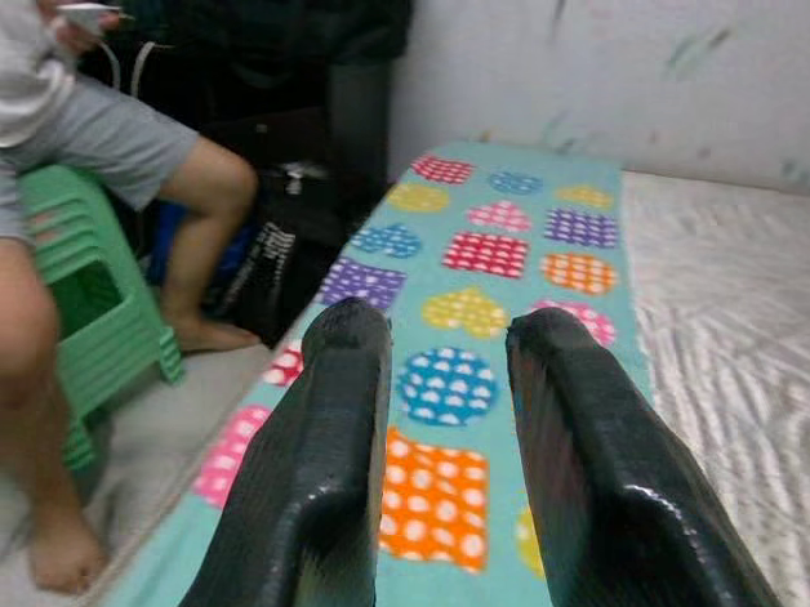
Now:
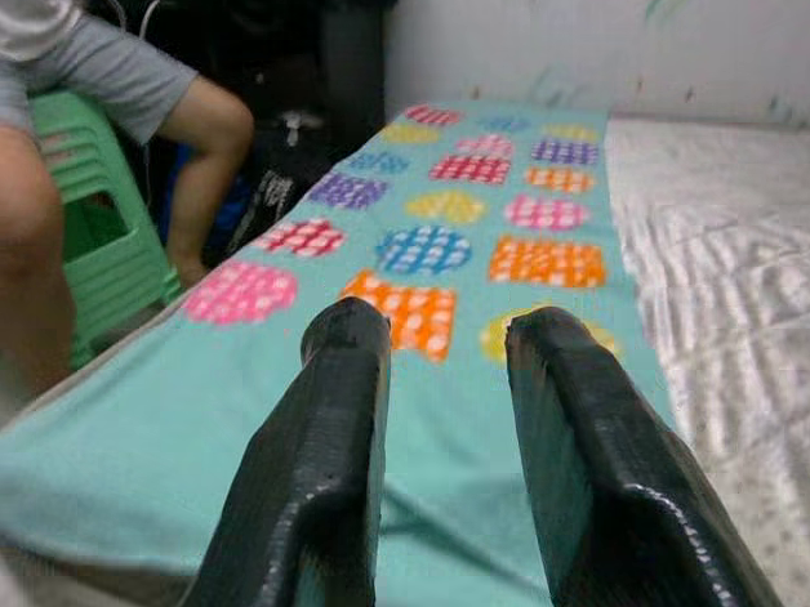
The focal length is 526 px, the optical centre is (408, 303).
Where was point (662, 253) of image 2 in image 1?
[693, 392]
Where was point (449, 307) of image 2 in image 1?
[481, 482]
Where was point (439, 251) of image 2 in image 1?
[462, 387]
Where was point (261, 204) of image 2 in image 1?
[260, 255]
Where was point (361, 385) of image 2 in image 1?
on the gripper
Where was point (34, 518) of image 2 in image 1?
out of view
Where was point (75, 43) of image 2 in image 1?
[68, 114]
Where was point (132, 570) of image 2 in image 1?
out of view
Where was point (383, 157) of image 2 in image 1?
[394, 234]
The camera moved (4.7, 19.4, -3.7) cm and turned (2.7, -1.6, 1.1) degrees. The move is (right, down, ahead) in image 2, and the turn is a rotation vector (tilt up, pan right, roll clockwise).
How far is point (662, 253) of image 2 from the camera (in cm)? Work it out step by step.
In image 1: (693, 392)
Lens distortion: small
Corrected for the turn = (693, 392) rotated by (-2.7, 1.6, -1.1) degrees = (717, 414)
Disparity in y = 414 - 253 = 161 px
Pixels from centre = 414 - 303 = 111 px
Depth = (focal length * move down - pixels from centre * move ahead) / disparity = (526 * 19.4 - 111 * (-3.7)) / 161 = (10204.4 - (-410.7)) / 161 = 10615.1 / 161 = 65.9 cm
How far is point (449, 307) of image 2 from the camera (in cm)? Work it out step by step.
In image 1: (481, 482)
Lens distortion: small
Corrected for the turn = (481, 482) rotated by (-2.7, 1.6, -1.1) degrees = (501, 509)
Disparity in y = 509 - 307 = 202 px
Pixels from centre = 509 - 303 = 206 px
Depth = (focal length * move down - pixels from centre * move ahead) / disparity = (526 * 19.4 - 206 * (-3.7)) / 202 = (10204.4 - (-762.2)) / 202 = 10966.6 / 202 = 54.3 cm
